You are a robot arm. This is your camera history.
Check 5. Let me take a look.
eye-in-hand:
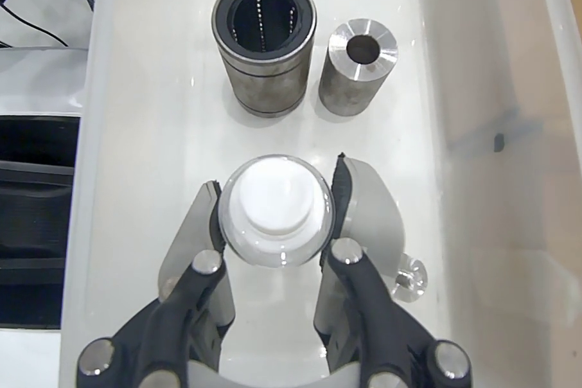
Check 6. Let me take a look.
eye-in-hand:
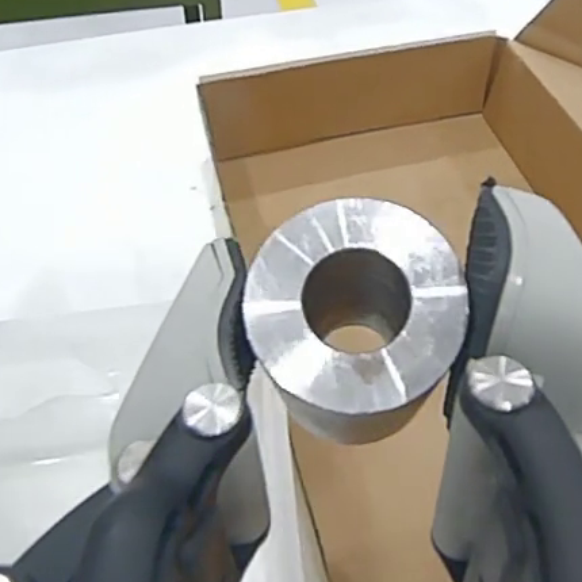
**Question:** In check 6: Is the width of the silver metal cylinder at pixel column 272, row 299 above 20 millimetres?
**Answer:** yes

